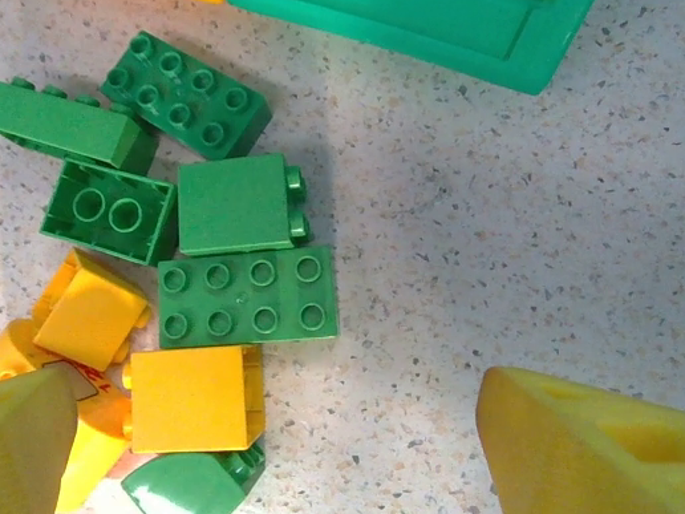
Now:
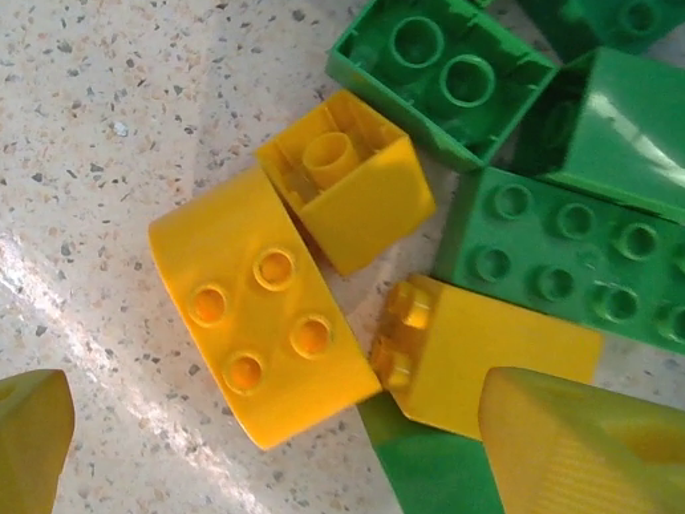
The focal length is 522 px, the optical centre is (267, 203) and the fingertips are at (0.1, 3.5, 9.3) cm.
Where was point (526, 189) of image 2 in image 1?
[177, 268]
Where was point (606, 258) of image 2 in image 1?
[252, 290]
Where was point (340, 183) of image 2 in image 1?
[51, 315]
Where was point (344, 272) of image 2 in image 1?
[101, 369]
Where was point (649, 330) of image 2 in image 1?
[298, 328]
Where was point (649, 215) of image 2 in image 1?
[267, 251]
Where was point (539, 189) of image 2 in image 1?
[191, 263]
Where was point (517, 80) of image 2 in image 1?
[158, 200]
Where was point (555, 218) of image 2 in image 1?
[204, 279]
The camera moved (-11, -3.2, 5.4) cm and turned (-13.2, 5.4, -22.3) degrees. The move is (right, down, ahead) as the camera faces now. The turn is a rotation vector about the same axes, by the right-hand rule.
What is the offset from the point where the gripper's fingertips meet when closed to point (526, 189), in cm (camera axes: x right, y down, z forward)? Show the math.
In image 1: (177, 268)
Lens distortion: small
Without the rotation = (177, 268) rotated by (13.2, -5.4, 22.3) degrees = (131, 100)
Disparity in x = 131 − 526 = -395 px
Pixels from centre = 131 − 267 = -136 px
Depth = (focal length × move right − pixels from centre × move ahead) ÷ disparity = (522 × (-11) − (-136) × 5.4) ÷ (-395) = (-5742 − (-734.4)) ÷ (-395) = -5007.6 ÷ (-395) = 12.7 cm
Right of the camera = (x − centre x) × depth ÷ focal length = (526 − 267) × 12.7 ÷ 522 = 6.3 cm
Down from the camera = (y − centre y) × depth ÷ focal length = (189 − 203) × 12.7 ÷ 522 = -0.3 cm
From the fingertips = (right, down, depth) − fingertips = (6.3, -0.3, 12.7) − (0.1, 3.5, 9.3) = (6.2, -3.8, 3.4) cm
If I closed now, would that point be between the fingertips? no
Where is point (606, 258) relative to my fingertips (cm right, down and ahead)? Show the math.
In image 1: (252, 290)
Lens distortion: small
Without the rotation = (252, 290) rotated by (13.2, -5.4, 22.3) degrees = (195, 150)
Disparity in x = 195 − 606 = -411 px
Pixels from centre = 195 − 267 = -72 px
Depth = (focal length × move right − pixels from centre × move ahead) ÷ disparity = (522 × (-11) − (-72) × 5.4) ÷ (-411) = (-5742 − (-388.8)) ÷ (-411) = -5353.2 ÷ (-411) = 13.0 cm
Right of the camera = (x − centre x) × depth ÷ focal length = (606 − 267) × 13.0 ÷ 522 = 8.4 cm
Down from the camera = (y − centre y) × depth ÷ focal length = (258 − 203) × 13.0 ÷ 522 = 1.4 cm
From the fingertips = (right, down, depth) − fingertips = (8.4, 1.4, 13.0) − (0.1, 3.5, 9.3) = (8.3, -2.1, 3.7) cm
If I closed now, would that point be between the fingertips? no
